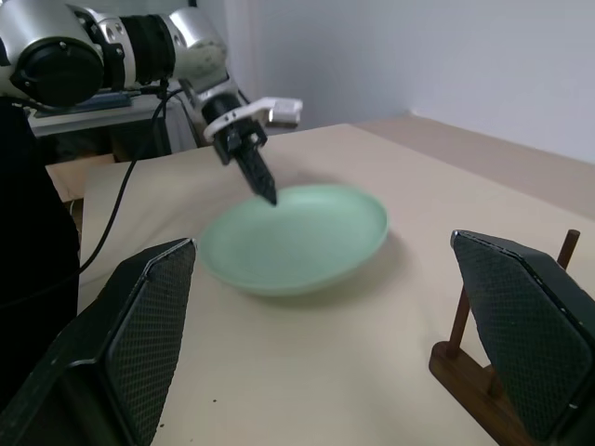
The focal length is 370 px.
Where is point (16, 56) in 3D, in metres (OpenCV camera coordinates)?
(-0.217, -0.130, 0.285)

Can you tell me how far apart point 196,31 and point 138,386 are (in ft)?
1.311

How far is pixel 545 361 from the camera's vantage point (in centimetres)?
6.6

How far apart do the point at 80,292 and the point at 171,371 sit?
0.348 metres

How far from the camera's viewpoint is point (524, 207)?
1.573 ft

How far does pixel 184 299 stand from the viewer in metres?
0.091

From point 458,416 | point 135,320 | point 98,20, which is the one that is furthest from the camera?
point 98,20

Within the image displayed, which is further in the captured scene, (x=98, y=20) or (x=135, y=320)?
(x=98, y=20)

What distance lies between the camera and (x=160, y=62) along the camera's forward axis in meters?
0.369

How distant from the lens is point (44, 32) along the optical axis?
286 mm

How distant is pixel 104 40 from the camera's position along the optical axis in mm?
330

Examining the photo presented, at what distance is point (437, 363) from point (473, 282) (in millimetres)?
200

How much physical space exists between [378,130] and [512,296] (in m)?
0.815

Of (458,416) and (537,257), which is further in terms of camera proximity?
(458,416)

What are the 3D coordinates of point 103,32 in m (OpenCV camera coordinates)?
(-0.172, -0.173, 0.330)

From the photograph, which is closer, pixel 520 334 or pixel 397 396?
pixel 520 334

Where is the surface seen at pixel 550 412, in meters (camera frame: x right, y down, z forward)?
(0.046, 0.034, 0.064)

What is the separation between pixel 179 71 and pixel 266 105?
100mm

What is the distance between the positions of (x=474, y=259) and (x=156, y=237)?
416 millimetres

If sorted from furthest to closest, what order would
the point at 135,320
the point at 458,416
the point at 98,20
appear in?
the point at 98,20, the point at 458,416, the point at 135,320

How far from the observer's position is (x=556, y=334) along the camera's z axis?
0.208 feet

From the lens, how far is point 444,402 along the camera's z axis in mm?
244

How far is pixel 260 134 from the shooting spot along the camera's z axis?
0.436 m
